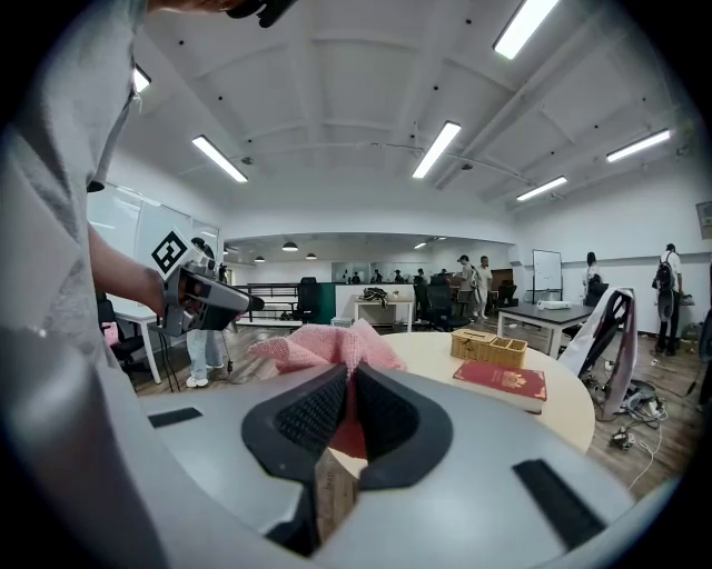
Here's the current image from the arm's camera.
Depth reading at pixel <294, 326>?
Options: 3.66 m | 7.16 m | 14.02 m
=> 3.66 m
how far away is pixel <388, 309> from the camera in this shot
Options: 1.14 m | 3.65 m | 0.64 m | 2.04 m
=> 3.65 m
Judge whether pixel <268, 276> lies more than 8.4 m away from the camera.
Options: No | Yes
=> No
whether the cloth seen at <324, 347> is farther from the viewer than pixel <289, 259>
Options: No | Yes
=> No
checking depth order, pixel <371, 178> or pixel <446, 313> nearer the camera?
Options: pixel <446, 313> | pixel <371, 178>
=> pixel <446, 313>
dist the cloth seen at <324, 347> to pixel <371, 178>?
Options: 4.29 m | 2.11 m | 1.04 m
=> 4.29 m
